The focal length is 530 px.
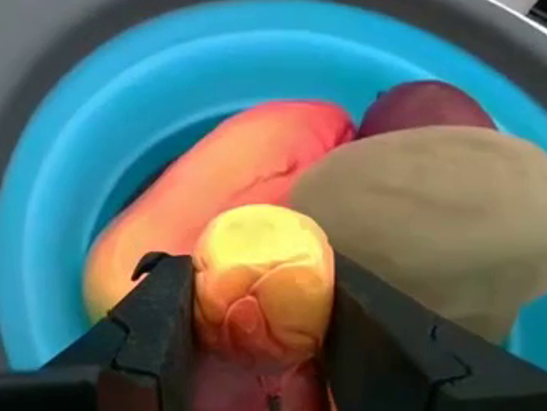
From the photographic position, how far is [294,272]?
87 mm

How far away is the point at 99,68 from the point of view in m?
0.163

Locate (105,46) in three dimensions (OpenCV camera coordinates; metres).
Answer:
(-0.054, -0.051, 0.163)

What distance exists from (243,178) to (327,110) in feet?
0.148

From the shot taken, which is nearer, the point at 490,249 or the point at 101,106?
the point at 490,249

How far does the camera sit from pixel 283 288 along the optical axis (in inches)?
3.43

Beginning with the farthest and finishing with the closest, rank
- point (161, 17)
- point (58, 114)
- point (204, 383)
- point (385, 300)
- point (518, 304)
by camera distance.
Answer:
point (161, 17) → point (58, 114) → point (518, 304) → point (204, 383) → point (385, 300)

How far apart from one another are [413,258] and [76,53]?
0.112 m

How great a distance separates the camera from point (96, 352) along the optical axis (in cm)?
6.3

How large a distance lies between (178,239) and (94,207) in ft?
0.123

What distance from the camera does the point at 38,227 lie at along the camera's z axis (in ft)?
0.473

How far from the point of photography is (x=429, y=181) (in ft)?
0.419

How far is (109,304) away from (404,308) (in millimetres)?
89

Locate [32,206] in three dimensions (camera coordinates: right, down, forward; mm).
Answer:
(-68, 0, 143)

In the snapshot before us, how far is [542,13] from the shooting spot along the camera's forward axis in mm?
536

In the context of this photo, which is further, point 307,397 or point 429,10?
point 429,10

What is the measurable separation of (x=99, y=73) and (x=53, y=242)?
5.6 centimetres

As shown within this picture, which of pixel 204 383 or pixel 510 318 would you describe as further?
pixel 510 318

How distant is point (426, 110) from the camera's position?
0.170 metres

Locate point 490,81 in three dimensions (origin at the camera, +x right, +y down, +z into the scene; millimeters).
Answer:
(75, -44, 193)

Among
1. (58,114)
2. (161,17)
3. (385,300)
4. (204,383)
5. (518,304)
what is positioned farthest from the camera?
(161,17)

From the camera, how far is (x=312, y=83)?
202 millimetres

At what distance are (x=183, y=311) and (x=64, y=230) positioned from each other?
0.089 meters
